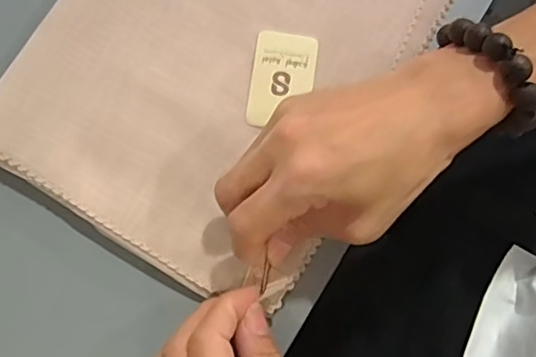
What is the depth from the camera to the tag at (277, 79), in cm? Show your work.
Edges: (274, 31), (260, 128)
Real span across the view ≈ 6.3 cm
Apparent span = √((274 - 260)² + (128 - 31)²) = 98 px
Focal length ≈ 550 px
Depth = focal length × real span / apparent span = 550 × 6.3 / 98 = 35.4 cm
